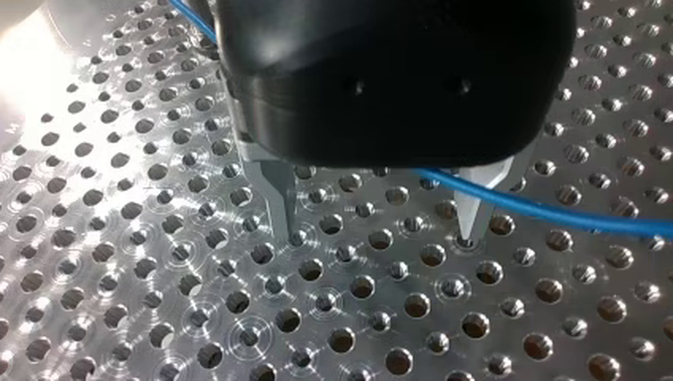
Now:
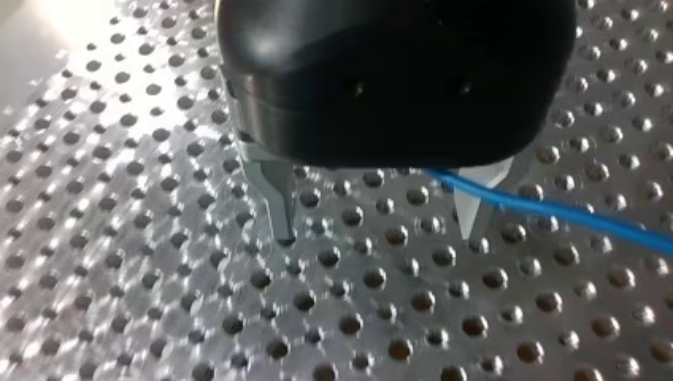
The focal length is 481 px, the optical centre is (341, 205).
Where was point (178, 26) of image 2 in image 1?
[165, 60]
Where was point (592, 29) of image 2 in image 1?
[592, 28]
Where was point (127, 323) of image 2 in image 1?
out of view
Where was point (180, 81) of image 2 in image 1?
[173, 115]
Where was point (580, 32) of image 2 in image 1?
[581, 32]
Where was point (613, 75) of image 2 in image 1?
[623, 70]
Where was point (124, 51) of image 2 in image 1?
[109, 89]
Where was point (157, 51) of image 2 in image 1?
[146, 87]
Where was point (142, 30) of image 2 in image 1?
[127, 67]
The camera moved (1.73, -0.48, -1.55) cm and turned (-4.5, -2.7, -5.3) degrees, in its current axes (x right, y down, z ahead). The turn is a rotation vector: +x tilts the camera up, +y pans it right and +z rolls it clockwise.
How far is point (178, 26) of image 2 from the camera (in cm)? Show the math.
In image 1: (165, 60)
Lens distortion: small
Corrected for the turn = (165, 60) rotated by (4.5, 2.7, 5.3) degrees = (202, 5)
Parallax in x = 202 - 178 = 24 px
Pixels from centre = 202 - 341 = -139 px
Depth = (focal length × move right - pixels from centre × move ahead) / parallax = (481 × 1.73 - (-139) × (-1.55)) / 24 = (832.13 - 215.45) / 24 = 616.68 / 24 = 25.7 cm
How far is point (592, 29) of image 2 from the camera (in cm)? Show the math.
In image 1: (592, 28)
Lens distortion: small
Corrected for the turn = (592, 28) rotated by (4.5, 2.7, 5.3) degrees = (648, 5)
Parallax in x = 648 - 592 = 56 px
Pixels from centre = 648 - 341 = 307 px
Depth = (focal length × move right - pixels from centre × move ahead) / parallax = (481 × 1.73 - 307 × (-1.55)) / 56 = (832.13 - (-475.85)) / 56 = 1307.98 / 56 = 23.4 cm
